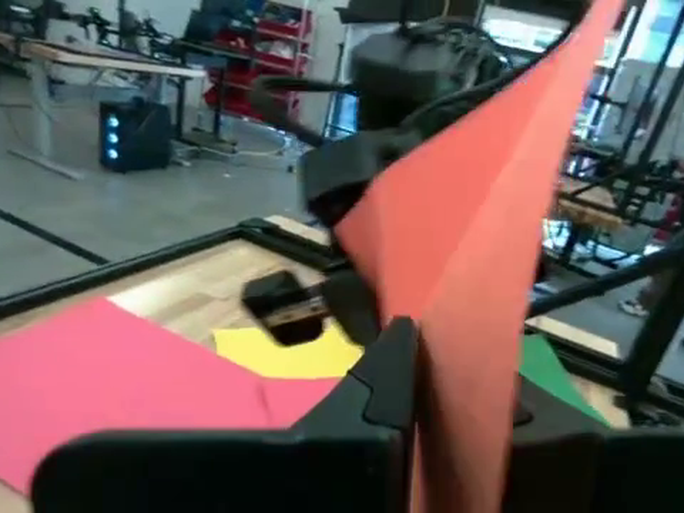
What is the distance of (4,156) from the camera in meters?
3.433

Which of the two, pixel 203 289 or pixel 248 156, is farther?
pixel 248 156

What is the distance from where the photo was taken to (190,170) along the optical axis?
406.1 cm

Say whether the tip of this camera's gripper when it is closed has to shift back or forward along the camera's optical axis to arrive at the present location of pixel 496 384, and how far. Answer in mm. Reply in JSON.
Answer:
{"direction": "back", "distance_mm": 43}

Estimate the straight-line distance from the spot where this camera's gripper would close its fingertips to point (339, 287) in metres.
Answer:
0.169

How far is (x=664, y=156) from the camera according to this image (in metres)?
2.826

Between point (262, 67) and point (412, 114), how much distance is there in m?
5.099

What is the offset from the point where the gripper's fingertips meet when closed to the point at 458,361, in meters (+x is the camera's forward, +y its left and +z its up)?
(-0.031, -0.001, 0.002)

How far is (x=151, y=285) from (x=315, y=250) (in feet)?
1.056

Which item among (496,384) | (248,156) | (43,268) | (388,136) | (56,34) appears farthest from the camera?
(248,156)

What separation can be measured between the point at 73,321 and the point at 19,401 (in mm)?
140

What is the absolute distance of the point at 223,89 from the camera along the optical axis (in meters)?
4.796

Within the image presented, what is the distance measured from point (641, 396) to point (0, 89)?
6206mm

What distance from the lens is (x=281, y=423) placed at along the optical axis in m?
0.493

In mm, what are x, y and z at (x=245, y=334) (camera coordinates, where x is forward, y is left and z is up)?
(631, 128, -104)

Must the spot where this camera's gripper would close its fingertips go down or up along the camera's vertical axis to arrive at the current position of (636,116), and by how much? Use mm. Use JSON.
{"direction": "up", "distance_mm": 975}

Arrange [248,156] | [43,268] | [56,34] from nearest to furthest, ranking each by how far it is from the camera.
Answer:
1. [43,268]
2. [56,34]
3. [248,156]

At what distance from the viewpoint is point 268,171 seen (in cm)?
456.1

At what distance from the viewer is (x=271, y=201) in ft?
12.290

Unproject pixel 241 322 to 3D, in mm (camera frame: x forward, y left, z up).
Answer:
(655, 138, -92)

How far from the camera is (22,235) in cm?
244.4

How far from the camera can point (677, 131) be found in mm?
2844

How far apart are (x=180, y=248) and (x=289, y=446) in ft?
2.670

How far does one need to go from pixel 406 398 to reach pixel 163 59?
4.404 m

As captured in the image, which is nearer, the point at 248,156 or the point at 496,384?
the point at 496,384

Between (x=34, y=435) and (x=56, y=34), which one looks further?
(x=56, y=34)

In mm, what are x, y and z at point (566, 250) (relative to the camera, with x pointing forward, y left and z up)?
(3528, -1785, 51)
